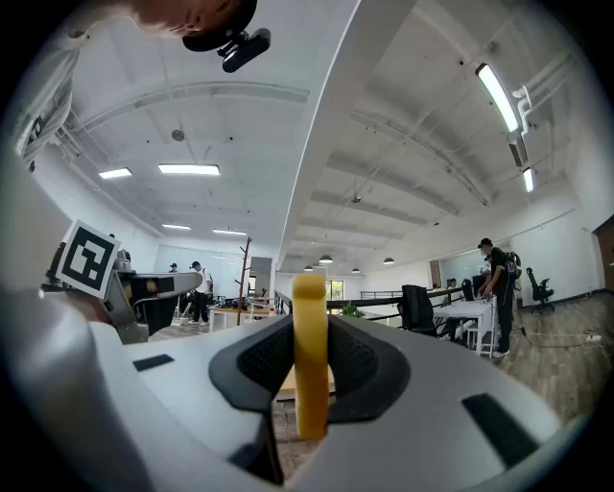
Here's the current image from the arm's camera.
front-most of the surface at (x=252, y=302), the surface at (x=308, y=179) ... surface at (x=308, y=179)
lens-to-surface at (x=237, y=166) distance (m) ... 3.00
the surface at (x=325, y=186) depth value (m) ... 3.80
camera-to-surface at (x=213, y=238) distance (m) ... 5.53
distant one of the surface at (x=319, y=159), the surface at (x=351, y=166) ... surface at (x=351, y=166)
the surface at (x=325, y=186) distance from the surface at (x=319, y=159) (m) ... 2.83
